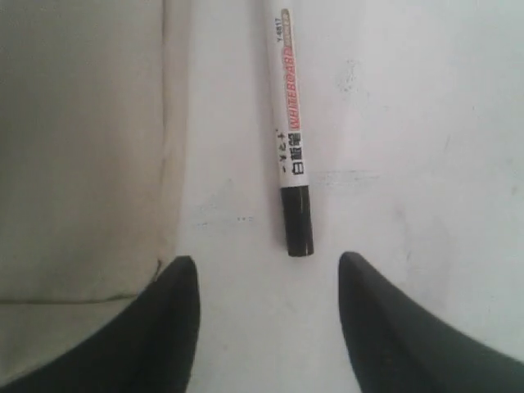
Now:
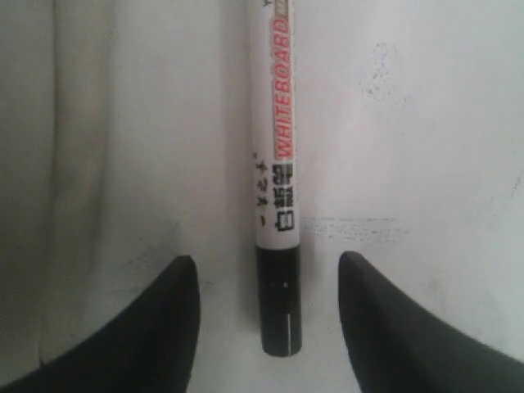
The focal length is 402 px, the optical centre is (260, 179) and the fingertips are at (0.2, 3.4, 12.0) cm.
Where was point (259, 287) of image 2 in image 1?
[284, 213]
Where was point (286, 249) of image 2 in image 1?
[300, 186]
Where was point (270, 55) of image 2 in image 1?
[283, 69]
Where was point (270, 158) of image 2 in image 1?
[286, 130]
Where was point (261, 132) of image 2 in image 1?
[279, 114]
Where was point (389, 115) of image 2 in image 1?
[359, 104]
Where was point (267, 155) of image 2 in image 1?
[284, 128]
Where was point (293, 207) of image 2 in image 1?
[302, 160]
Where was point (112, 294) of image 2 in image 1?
[192, 226]
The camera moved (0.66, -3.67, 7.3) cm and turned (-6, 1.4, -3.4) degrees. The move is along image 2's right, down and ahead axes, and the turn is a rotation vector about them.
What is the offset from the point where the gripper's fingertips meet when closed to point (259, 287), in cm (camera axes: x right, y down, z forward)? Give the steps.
In image 1: (284, 213)
Lens distortion: small
Corrected for the turn = (284, 213) rotated by (6, -1.4, 3.4) degrees = (273, 172)
Parallax in y = 172 − 287 = -115 px
Pixels from centre = 172 − 179 = -7 px
Depth = (focal length × move down − pixels from centre × move ahead) / parallax = (402 × (-3.67) − (-7) × 7.3) / (-115) = (-1475.34 − (-51.1)) / (-115) = -1424.24 / (-115) = 12.4 cm
Right of the camera = (x − centre x) × depth / focal length = (259 − 260) × 12.4 / 402 = 0.0 cm
Down from the camera = (y − centre y) × depth / focal length = (287 − 179) × 12.4 / 402 = 3.3 cm
From the fingertips = (right, down, depth) − fingertips = (0.0, 3.3, 12.4) − (0.2, 3.4, 12.0) = (-0.2, -0.1, 0.4) cm
Between the fingers? yes
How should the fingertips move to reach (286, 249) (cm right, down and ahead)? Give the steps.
In image 1: (300, 186)
Lens distortion: small
Corrected for the turn = (300, 186) rotated by (6, -1.4, 3.4) degrees = (291, 146)
Parallax in y = 146 − 249 = -103 px
Pixels from centre = 146 − 179 = -33 px
Depth = (focal length × move down − pixels from centre × move ahead) / parallax = (402 × (-3.67) − (-33) × 7.3) / (-103) = (-1475.34 − (-240.9)) / (-103) = -1234.44 / (-103) = 12.0 cm
Right of the camera = (x − centre x) × depth / focal length = (286 − 260) × 12.0 / 402 = 0.8 cm
Down from the camera = (y − centre y) × depth / focal length = (249 − 179) × 12.0 / 402 = 2.1 cm
From the fingertips = (right, down, depth) − fingertips = (0.8, 2.1, 12.0) − (0.2, 3.4, 12.0) = (0.6, -1.3, 0.0) cm
Between the fingers? maybe
